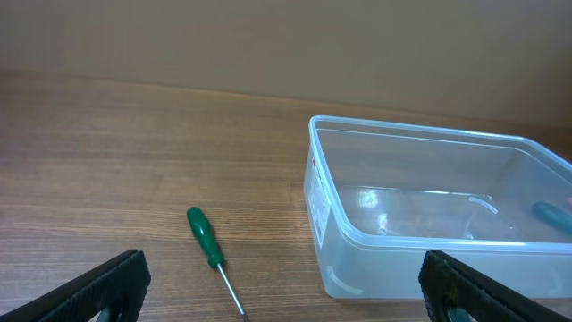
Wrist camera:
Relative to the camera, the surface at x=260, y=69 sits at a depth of 575 mm.
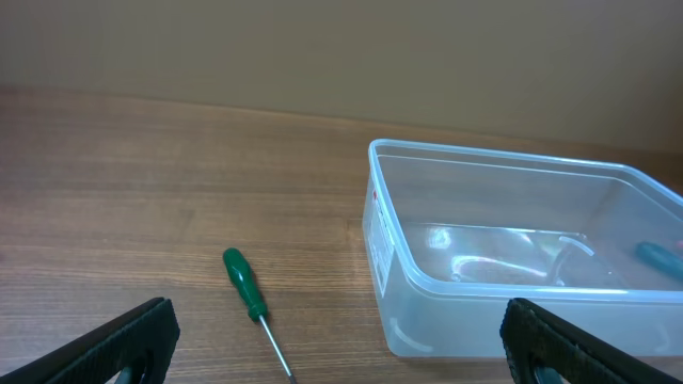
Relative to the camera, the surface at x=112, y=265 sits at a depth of 289 mm.
